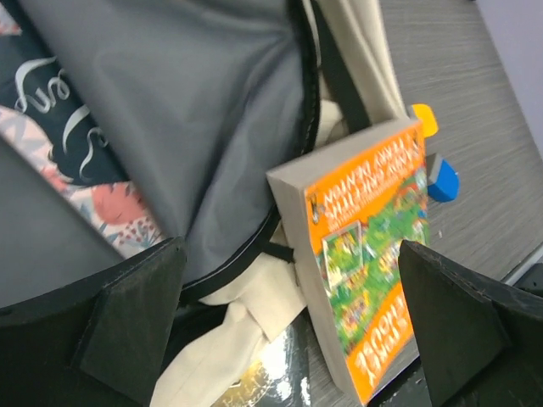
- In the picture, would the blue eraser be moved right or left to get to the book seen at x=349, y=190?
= left
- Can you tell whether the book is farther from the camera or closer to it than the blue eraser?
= closer
